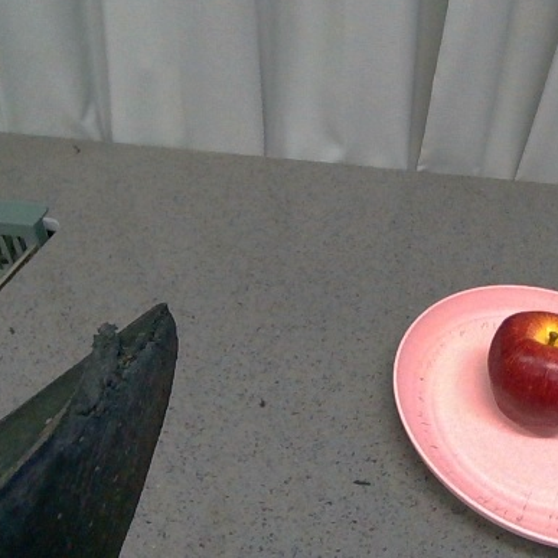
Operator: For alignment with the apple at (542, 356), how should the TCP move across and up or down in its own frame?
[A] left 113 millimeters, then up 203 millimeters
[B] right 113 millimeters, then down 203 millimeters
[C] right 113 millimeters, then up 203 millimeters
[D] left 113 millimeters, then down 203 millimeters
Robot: [B]
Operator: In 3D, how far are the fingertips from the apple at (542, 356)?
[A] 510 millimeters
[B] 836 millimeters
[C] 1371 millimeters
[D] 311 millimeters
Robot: [D]
